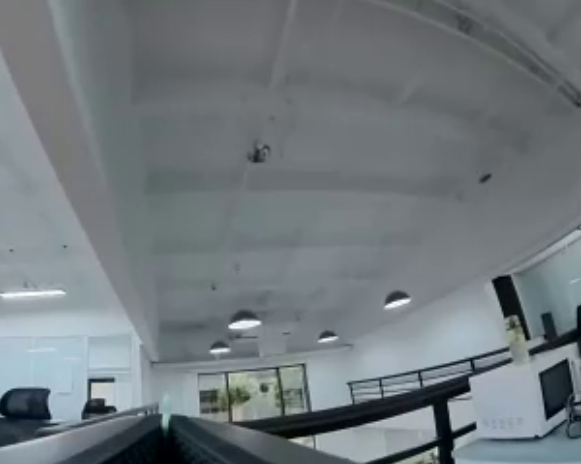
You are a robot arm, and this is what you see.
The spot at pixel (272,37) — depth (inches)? 98.8 inches
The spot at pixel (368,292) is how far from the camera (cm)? 778.4 centimeters
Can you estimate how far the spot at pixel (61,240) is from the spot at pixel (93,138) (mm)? 3936 millimeters
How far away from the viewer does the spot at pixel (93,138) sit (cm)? 118.6 centimeters
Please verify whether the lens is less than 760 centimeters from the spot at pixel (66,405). Yes
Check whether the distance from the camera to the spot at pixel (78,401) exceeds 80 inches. Yes
